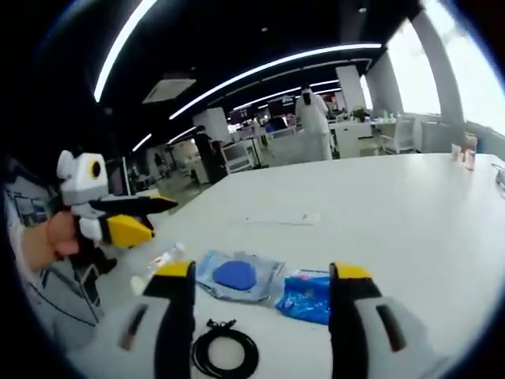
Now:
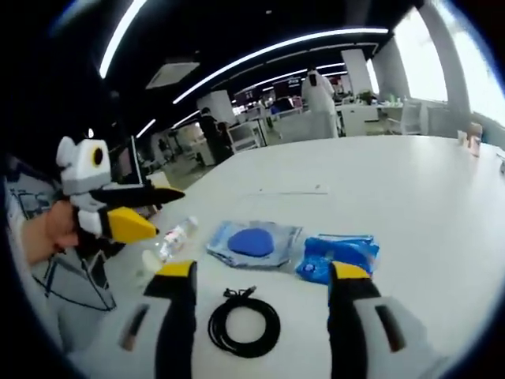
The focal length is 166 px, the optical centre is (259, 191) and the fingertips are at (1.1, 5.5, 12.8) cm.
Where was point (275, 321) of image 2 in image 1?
[254, 352]
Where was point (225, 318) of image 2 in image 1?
[207, 347]
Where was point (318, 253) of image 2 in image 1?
[297, 290]
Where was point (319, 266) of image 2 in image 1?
[298, 303]
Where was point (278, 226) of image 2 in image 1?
[260, 260]
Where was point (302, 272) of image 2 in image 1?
[281, 309]
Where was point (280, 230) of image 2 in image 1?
[263, 263]
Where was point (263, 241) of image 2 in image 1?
[246, 274]
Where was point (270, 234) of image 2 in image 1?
[253, 267]
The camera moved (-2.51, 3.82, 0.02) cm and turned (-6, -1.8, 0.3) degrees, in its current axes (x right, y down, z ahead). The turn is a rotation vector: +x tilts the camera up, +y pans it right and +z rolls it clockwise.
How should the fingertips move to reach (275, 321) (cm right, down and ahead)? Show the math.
Match in image 1: (254, 352)
Lens distortion: too large to triangulate
Estimated depth ≈ 18.5 cm
Right of the camera ≈ 2.4 cm
Down from the camera ≈ 18.8 cm
From the fingertips = (right, down, depth) − fingertips = (2.4, 18.8, 18.5) − (1.1, 5.5, 12.8) = (1.3, 13.3, 5.7) cm
Between the fingers? no
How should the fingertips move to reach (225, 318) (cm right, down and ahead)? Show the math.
Match in image 1: (207, 347)
Lens distortion: too large to triangulate
Estimated depth ≈ 20.3 cm
Right of the camera ≈ -5.4 cm
Down from the camera ≈ 20.2 cm
From the fingertips = (right, down, depth) − fingertips = (-5.4, 20.2, 20.3) − (1.1, 5.5, 12.8) = (-6.5, 14.7, 7.5) cm
Between the fingers? no
